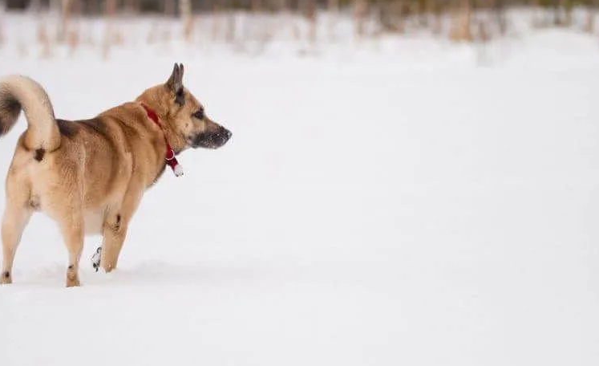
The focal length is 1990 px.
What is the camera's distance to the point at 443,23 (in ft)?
141

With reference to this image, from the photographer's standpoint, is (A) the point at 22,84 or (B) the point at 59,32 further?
(B) the point at 59,32

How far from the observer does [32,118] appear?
35.3 feet

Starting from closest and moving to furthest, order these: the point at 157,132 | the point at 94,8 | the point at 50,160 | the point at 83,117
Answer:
the point at 50,160 < the point at 157,132 < the point at 83,117 < the point at 94,8

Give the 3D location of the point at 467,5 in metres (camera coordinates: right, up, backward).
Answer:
(3.27, 3.47, -38.78)

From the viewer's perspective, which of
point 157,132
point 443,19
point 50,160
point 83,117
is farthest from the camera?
point 443,19

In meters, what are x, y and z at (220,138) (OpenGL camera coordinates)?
(-0.56, 0.32, -14.08)

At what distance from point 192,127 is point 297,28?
25741 millimetres

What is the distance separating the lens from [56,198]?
11.0 meters

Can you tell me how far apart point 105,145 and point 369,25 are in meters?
32.2

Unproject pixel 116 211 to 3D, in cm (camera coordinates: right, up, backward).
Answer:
(-116, -18, -1263)

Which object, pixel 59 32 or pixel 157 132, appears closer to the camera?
pixel 157 132

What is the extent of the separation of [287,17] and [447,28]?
16.7 feet

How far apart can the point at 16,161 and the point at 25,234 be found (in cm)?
593

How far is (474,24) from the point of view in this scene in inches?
1638

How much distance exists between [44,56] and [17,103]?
78.8 ft

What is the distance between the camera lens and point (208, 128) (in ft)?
45.8

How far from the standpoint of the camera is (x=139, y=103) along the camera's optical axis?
13.3 meters

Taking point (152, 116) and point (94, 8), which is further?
point (94, 8)

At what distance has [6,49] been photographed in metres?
36.9

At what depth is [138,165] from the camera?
1279 cm

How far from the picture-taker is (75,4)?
47613mm

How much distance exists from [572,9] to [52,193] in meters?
34.3
